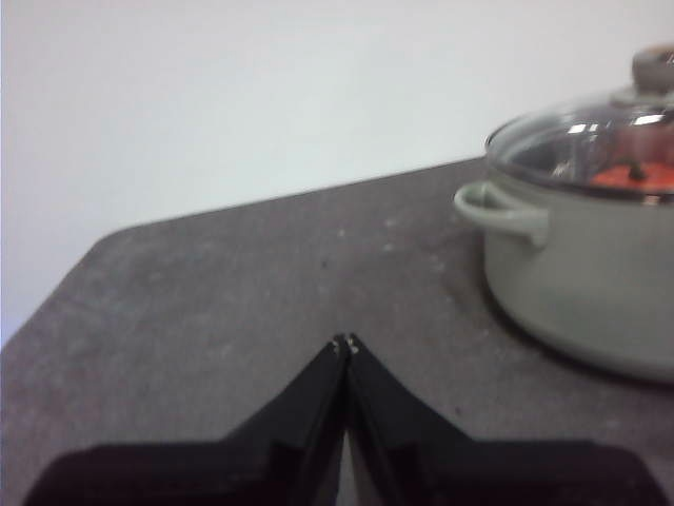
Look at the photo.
The image puts the pot at (590, 286) at a depth of 284 mm.
The image puts the spot at pixel (420, 127) at a depth of 802 mm.
The image puts the spot at pixel (108, 479) at a depth of 52 mm.
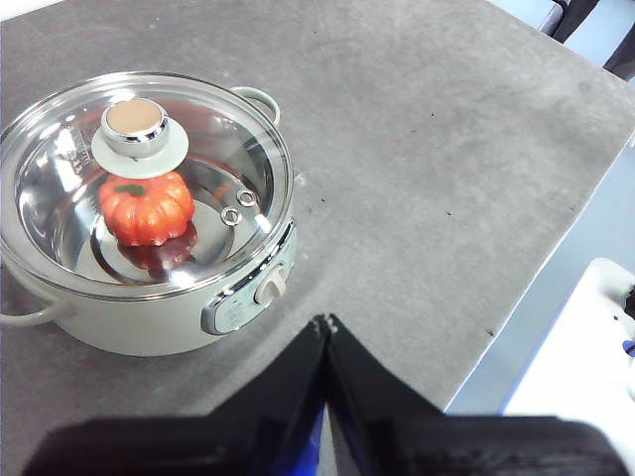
The image puts the pot at (149, 318) at a depth of 343 mm.
The image puts the spot at pixel (308, 191) at a depth of 567 mm.
The image puts the orange pumpkin at (145, 208) at a depth of 386 mm.
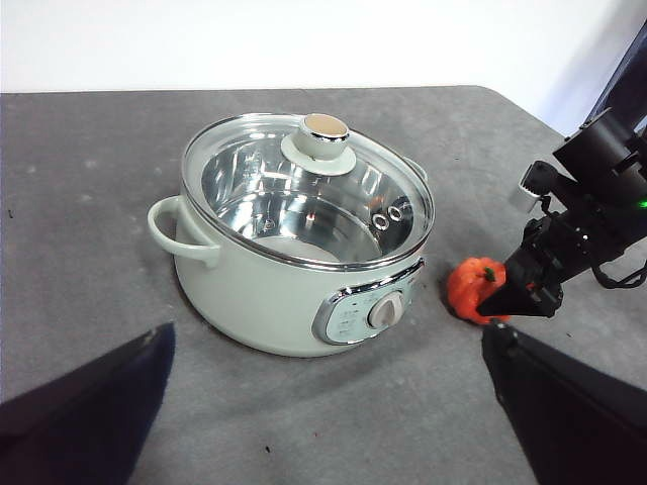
The image puts the spot at pixel (110, 334) at a depth of 423 mm.
The image puts the spot at pixel (320, 368) at a depth of 443 mm.
The image puts the lid at (254, 182) at a depth of 501 mm.
